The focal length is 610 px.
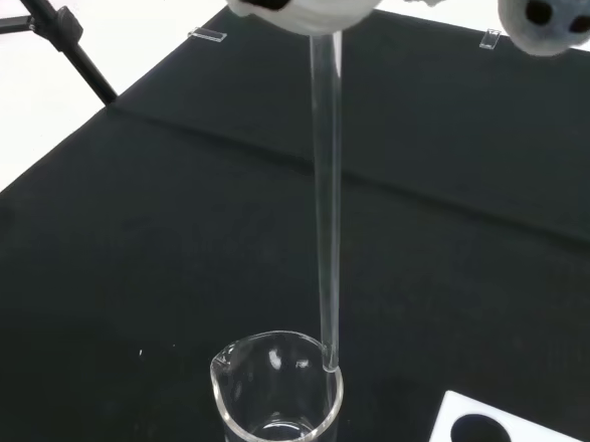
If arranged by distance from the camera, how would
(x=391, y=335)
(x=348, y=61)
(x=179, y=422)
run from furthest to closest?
(x=348, y=61) > (x=391, y=335) > (x=179, y=422)

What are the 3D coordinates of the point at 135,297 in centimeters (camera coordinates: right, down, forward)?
(-12.7, 6.1, 48.6)

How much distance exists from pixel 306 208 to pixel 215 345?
0.163 m

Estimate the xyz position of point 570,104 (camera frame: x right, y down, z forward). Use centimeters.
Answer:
(29.8, -12.6, 67.5)

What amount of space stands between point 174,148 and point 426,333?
317 mm

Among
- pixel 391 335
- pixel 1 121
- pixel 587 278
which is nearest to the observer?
pixel 391 335

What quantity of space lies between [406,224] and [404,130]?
5.58 inches

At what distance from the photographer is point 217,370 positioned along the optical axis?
33.2 cm

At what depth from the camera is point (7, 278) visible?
50.1cm

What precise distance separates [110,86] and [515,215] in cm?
45.2

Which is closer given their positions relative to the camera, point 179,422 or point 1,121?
point 179,422

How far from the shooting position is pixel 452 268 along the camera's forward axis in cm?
50.8

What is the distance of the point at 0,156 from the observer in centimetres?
166.2

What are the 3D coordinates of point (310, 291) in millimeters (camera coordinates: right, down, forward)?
(12, 57, 490)

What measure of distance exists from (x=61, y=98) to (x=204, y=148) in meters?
1.399

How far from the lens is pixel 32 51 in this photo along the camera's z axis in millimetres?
2052

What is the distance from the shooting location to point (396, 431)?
40.6 cm

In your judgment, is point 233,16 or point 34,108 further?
point 34,108

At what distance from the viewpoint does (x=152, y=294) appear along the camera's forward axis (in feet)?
1.604

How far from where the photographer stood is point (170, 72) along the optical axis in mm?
728

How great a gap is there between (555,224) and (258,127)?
30.5 cm

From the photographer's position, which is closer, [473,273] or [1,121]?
[473,273]

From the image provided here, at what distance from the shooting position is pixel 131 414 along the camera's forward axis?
0.415 meters
